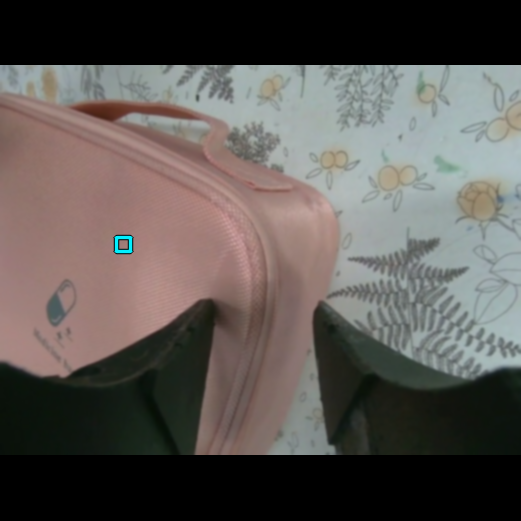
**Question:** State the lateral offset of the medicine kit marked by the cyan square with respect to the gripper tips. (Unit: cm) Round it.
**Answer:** 7 to the left

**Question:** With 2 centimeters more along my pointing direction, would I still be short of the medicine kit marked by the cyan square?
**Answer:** yes

